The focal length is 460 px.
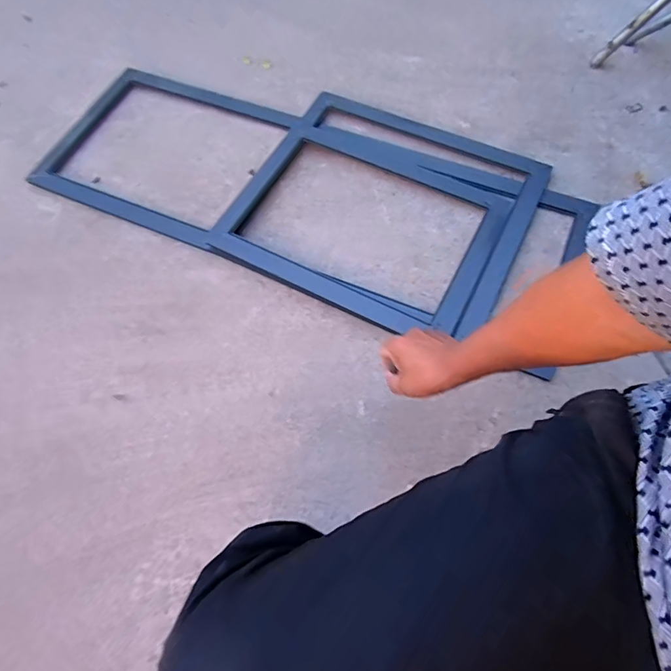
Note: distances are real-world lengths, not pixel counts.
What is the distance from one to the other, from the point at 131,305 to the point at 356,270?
0.420 m

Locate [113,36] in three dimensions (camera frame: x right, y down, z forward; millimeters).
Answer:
(-551, -748, 1145)

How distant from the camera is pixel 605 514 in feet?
1.091

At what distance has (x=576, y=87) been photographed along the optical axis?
38.28 inches

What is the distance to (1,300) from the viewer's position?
2.992ft

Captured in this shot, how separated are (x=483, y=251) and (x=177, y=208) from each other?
2.052 ft

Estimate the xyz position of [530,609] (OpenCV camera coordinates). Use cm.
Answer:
(13.8, 19.2, 33.3)

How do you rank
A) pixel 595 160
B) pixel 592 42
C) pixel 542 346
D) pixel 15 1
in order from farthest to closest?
pixel 15 1 > pixel 592 42 > pixel 595 160 > pixel 542 346

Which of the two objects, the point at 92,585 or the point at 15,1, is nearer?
the point at 92,585

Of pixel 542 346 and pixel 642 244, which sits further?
pixel 542 346

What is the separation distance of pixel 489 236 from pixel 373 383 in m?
0.365

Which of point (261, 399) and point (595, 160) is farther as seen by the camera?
point (595, 160)

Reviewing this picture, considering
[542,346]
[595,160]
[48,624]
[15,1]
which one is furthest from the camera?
[15,1]

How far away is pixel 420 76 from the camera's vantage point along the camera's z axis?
104.4 cm

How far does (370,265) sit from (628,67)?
0.789m

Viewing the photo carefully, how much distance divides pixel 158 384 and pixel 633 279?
2.444 ft

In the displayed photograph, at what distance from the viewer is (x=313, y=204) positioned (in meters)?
0.938

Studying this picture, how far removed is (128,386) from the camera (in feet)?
2.742

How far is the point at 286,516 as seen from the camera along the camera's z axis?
740mm

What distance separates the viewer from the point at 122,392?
2.742 ft

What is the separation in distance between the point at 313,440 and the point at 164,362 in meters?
0.296

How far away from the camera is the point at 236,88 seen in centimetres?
108.7

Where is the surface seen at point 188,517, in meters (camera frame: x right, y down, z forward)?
(-0.223, 0.276, 0.755)
